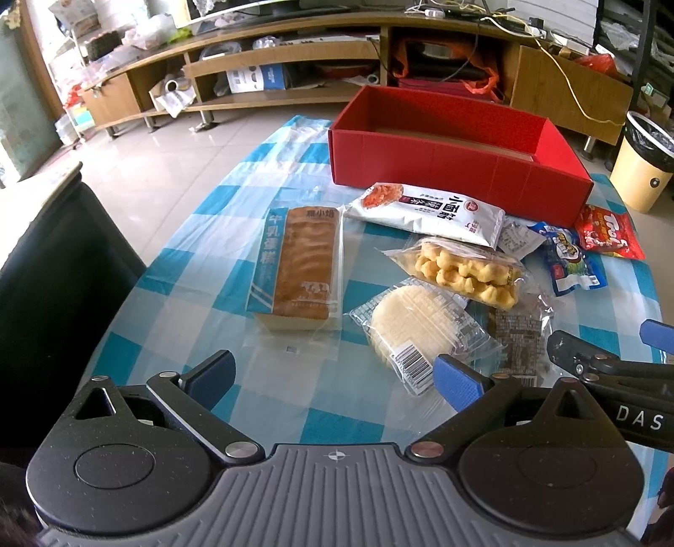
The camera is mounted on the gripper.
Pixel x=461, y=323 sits 7.6 inches from the camera.
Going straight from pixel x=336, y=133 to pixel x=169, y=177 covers 35.3 inches.
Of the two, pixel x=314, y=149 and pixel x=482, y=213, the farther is pixel x=314, y=149.
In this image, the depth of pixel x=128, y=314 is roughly 10.8 inches.
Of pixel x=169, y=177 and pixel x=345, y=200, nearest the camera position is pixel x=345, y=200.
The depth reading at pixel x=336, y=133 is 11.5 inches.
